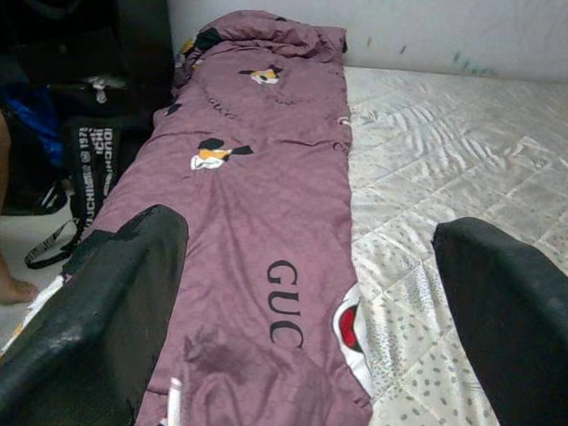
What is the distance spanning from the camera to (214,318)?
0.462m

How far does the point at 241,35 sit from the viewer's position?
3.942ft

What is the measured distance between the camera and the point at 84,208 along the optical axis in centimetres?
105.4

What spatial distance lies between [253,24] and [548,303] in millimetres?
1286

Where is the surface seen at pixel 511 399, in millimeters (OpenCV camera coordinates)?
(43, 35, 72)

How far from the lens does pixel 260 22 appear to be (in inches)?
46.80

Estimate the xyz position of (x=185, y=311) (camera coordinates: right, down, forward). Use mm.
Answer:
(-122, 123, 469)

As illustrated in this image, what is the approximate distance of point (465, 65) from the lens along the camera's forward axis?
1301 mm

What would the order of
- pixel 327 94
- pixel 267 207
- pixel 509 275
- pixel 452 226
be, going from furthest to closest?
pixel 327 94 → pixel 267 207 → pixel 452 226 → pixel 509 275

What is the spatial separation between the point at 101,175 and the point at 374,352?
0.882 meters

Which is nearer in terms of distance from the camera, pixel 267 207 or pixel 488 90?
pixel 267 207

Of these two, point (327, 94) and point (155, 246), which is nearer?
point (155, 246)

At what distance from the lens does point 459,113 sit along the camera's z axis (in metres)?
1.046

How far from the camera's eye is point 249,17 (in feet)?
3.929

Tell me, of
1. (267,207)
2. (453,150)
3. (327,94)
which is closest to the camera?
(267,207)

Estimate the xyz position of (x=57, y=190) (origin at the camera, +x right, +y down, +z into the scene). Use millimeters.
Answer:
(-740, -72, 1231)

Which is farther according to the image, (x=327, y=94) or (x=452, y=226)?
(x=327, y=94)

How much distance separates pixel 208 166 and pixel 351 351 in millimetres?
441

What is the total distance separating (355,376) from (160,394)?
8.18 inches

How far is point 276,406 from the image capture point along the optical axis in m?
0.347

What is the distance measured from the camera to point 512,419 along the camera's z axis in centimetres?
7.2

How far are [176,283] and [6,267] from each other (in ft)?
3.475

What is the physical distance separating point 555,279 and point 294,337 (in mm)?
410
